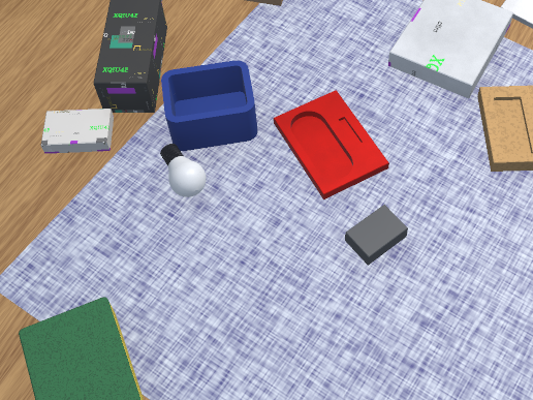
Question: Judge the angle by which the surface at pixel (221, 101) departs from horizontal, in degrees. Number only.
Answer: 0

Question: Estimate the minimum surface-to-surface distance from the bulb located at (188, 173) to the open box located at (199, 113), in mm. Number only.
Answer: 6

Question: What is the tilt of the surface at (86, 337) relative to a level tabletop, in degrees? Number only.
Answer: 0

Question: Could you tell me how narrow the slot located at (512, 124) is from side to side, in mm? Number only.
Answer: 26

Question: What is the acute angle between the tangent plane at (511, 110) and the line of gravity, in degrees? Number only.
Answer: 90

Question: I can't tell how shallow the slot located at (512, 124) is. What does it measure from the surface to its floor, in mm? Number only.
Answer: 5

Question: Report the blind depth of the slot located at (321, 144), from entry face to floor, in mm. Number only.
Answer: 8

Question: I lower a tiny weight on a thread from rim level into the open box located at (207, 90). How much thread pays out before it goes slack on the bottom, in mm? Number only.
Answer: 38

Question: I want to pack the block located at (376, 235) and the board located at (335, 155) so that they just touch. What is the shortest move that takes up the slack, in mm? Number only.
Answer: 37

